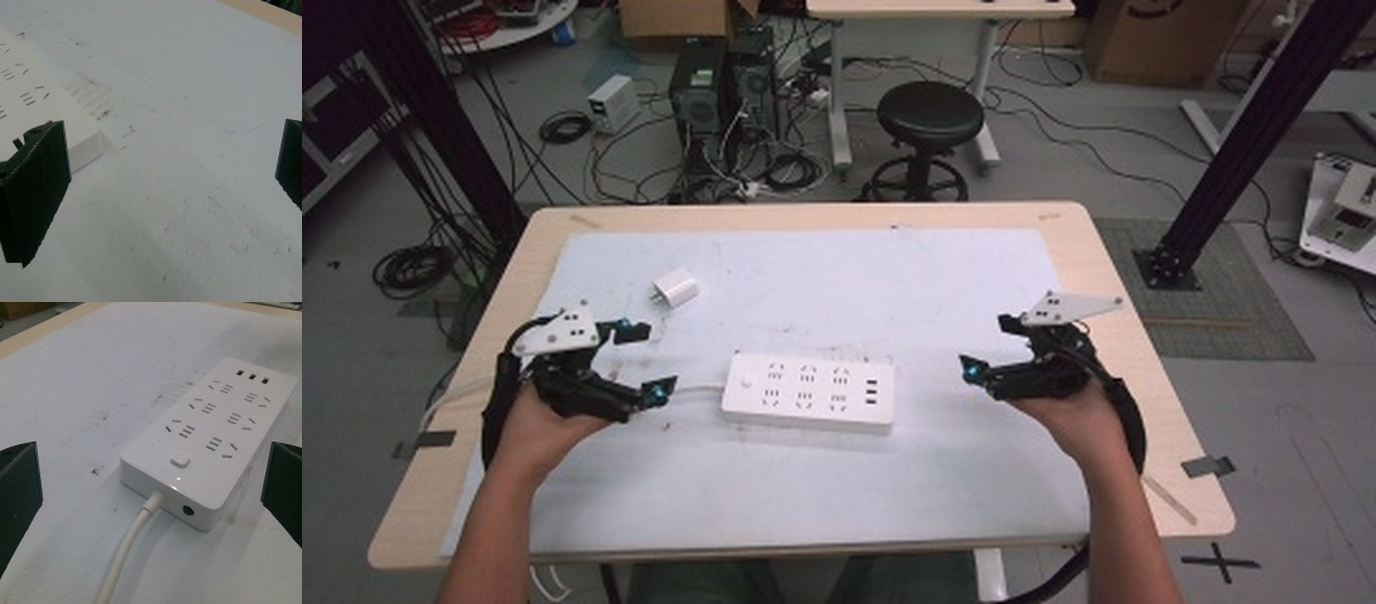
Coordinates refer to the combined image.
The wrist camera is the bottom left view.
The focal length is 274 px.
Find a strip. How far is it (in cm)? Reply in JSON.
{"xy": [212, 437], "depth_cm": 22.9}
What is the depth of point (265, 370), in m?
0.306
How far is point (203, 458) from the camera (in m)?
0.212
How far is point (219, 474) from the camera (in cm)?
20.1
